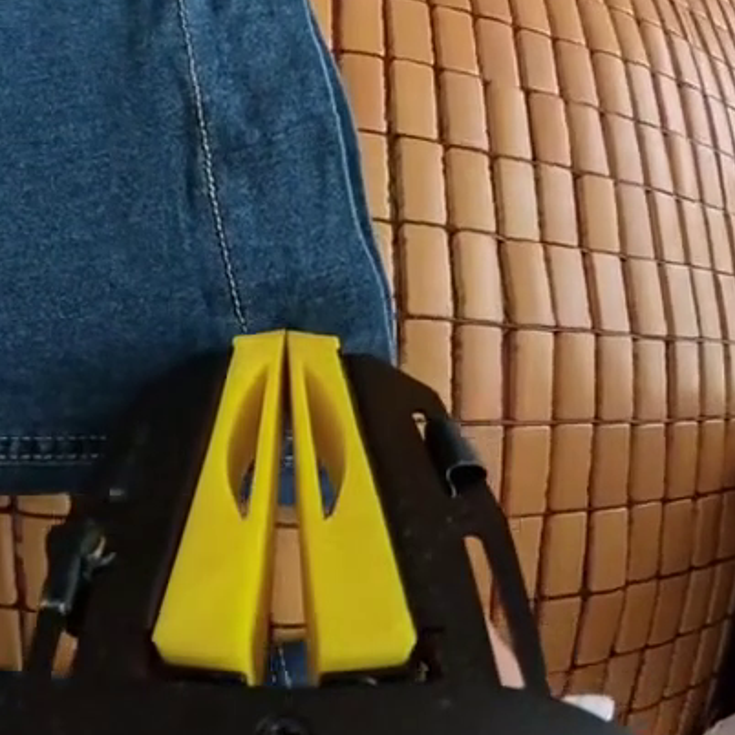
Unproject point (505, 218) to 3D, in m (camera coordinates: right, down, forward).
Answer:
(0.058, -0.060, 0.203)

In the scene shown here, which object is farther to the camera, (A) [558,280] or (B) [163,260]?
(A) [558,280]

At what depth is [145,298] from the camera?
153 millimetres

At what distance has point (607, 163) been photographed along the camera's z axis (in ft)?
0.730

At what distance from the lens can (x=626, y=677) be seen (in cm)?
21.2

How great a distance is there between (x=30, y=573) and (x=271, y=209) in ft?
0.504

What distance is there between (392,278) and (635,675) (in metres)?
0.225

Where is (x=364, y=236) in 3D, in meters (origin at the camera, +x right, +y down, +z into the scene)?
(0.000, -0.045, 0.173)

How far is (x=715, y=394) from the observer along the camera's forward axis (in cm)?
23.2

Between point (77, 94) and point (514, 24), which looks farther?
point (514, 24)

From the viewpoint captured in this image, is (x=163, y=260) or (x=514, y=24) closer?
(x=163, y=260)

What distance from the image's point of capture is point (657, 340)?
0.222m

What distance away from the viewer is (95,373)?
0.490 feet

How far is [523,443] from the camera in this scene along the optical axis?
0.653ft

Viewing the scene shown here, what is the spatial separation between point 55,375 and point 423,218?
0.144 metres

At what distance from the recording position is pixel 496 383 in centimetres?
19.7

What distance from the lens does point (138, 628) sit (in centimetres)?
5.8

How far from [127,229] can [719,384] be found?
278 mm

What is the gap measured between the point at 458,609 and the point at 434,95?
19.8cm

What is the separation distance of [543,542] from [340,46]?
220 millimetres

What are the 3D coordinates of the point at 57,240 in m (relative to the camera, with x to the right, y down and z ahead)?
(-0.102, -0.042, 0.146)
